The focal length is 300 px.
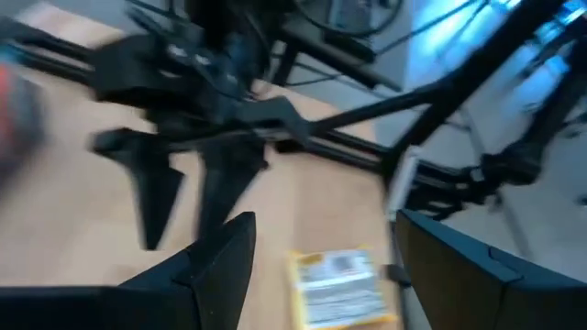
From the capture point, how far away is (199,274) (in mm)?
62

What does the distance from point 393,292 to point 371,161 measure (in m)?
0.269

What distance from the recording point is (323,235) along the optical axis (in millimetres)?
507

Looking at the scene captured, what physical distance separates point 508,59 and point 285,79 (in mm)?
511

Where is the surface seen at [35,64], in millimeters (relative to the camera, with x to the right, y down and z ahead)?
(-439, -175, 496)

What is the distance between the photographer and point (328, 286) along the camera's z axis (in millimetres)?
418

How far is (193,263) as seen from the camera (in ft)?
0.219

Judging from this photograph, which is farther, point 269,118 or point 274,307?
point 274,307

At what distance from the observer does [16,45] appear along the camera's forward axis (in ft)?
1.614

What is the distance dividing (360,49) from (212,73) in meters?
0.662

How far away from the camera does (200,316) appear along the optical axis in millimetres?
62

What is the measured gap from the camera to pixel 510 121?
9.906 ft

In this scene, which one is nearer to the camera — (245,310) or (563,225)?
(245,310)

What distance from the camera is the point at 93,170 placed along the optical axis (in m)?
0.434

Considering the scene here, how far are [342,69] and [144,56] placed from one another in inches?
26.18

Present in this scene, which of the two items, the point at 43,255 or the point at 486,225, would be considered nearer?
the point at 43,255

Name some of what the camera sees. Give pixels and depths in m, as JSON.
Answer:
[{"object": "packet", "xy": [339, 286], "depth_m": 0.418}]

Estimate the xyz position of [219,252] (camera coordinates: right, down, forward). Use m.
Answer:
(-0.019, 0.021, 0.072)
